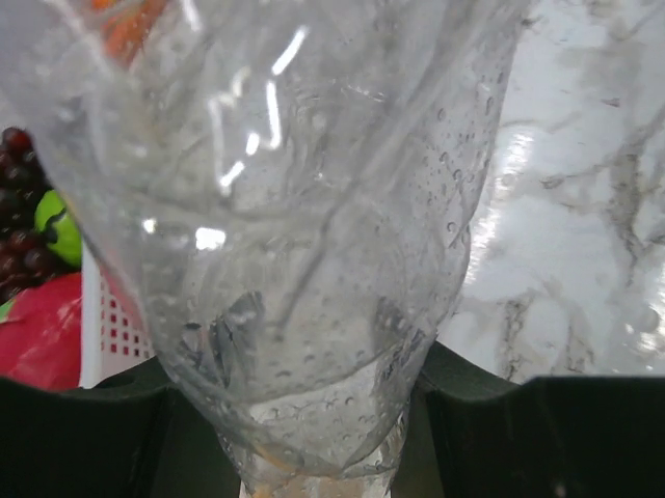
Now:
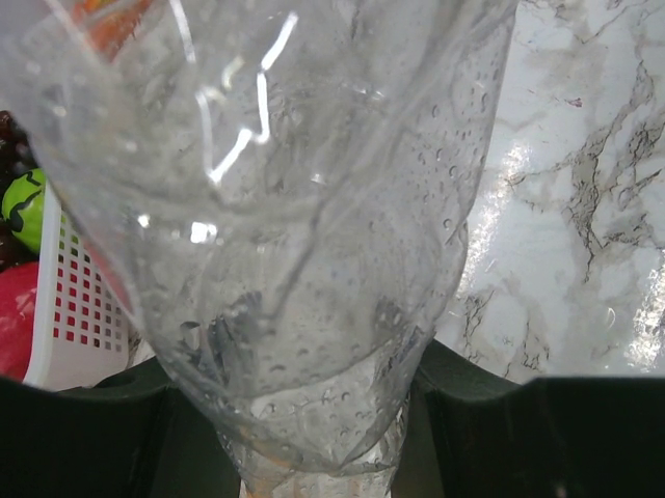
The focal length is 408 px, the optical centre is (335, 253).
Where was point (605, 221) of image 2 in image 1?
[647, 223]
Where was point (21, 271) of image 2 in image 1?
[60, 283]
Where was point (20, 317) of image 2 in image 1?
[63, 330]
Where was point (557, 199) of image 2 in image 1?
[596, 202]
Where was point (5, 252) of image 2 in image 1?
[42, 264]
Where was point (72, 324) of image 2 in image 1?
[115, 336]
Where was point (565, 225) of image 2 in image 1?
[605, 228]
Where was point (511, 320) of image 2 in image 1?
[553, 323]
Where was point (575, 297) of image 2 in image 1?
[618, 300]
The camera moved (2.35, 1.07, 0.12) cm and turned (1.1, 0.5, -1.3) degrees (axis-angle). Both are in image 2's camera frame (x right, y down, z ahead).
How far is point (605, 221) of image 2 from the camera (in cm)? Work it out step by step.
Same point in image 1: (647, 223)
Lens distortion: small
Corrected for the turn = (647, 223) rotated by (-1.1, -0.5, 1.3) degrees = (642, 238)
Parallax in x = 642 − 605 = 37 px
Pixels from centre = 642 − 335 = 307 px
Depth = (focal length × move right − pixels from centre × move ahead) ÷ parallax = (408 × 2.35 − 307 × 0.12) ÷ 37 = (958.8 − 36.84) ÷ 37 = 921.96 ÷ 37 = 24.9 cm
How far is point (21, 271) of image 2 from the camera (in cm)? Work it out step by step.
Same point in image 1: (60, 283)
Lens distortion: small
Corrected for the turn = (60, 283) rotated by (-1.1, -0.5, 1.3) degrees = (54, 285)
Parallax in x = 54 − 21 = 33 px
Pixels from centre = 54 − 335 = -281 px
Depth = (focal length × move right − pixels from centre × move ahead) ÷ parallax = (408 × 2.35 − (-281) × 0.12) ÷ 33 = (958.8 − (-33.72)) ÷ 33 = 992.52 ÷ 33 = 30.1 cm
